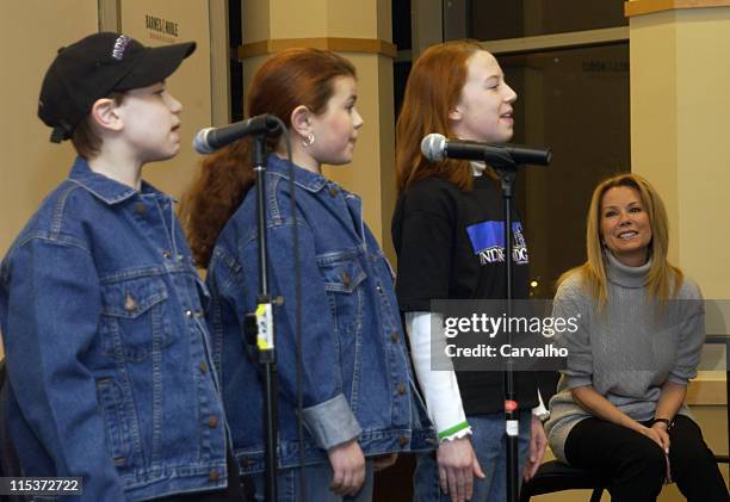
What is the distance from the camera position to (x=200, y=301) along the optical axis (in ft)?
6.59

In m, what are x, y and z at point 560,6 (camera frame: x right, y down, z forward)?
(0.98, -1.23, 6.09)

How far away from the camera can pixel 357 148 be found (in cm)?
534

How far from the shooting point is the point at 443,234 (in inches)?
94.0

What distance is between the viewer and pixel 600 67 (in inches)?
237

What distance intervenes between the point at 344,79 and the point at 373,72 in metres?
3.05

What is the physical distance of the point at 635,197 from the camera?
3.74 meters

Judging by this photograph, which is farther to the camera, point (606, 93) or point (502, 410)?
point (606, 93)

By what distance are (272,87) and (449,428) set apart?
726 mm

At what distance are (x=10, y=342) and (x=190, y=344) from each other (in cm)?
27

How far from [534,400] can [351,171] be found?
116 inches

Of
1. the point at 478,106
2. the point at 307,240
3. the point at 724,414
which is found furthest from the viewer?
the point at 724,414

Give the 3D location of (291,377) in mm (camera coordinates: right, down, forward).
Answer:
(-125, 215, 2064)

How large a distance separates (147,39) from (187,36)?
385 mm

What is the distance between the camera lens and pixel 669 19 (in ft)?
14.2

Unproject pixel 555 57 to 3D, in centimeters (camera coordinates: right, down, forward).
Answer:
(97, -98, 616)

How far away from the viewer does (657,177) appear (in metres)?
4.36

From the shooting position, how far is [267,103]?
230 cm

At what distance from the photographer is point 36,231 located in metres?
1.79

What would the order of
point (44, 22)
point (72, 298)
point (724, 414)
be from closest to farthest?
point (72, 298) < point (44, 22) < point (724, 414)

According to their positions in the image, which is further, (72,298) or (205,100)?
(205,100)

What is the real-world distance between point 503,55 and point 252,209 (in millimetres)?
4325

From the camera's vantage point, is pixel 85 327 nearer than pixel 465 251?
Yes
